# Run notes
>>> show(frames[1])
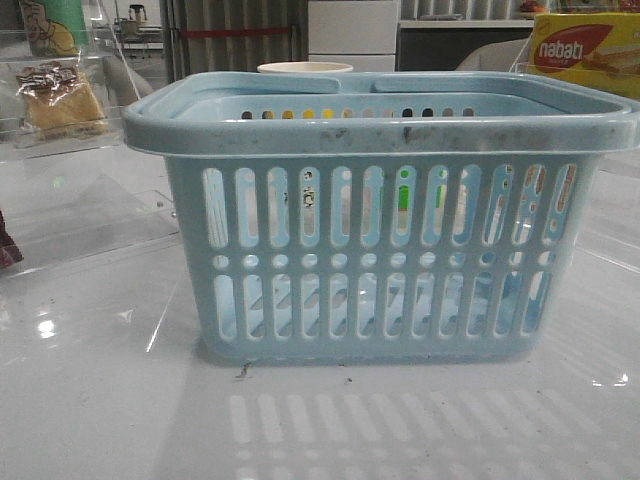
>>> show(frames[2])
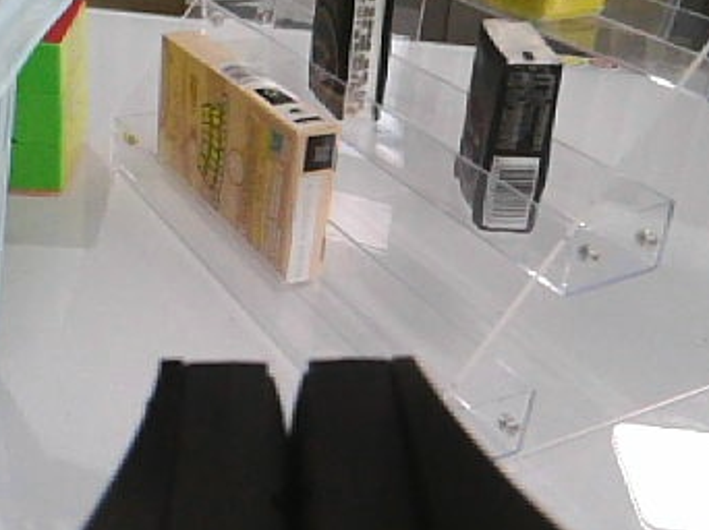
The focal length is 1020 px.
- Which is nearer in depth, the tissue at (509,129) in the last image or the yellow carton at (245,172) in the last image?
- The tissue.
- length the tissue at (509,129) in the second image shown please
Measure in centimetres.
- About 8.4cm.
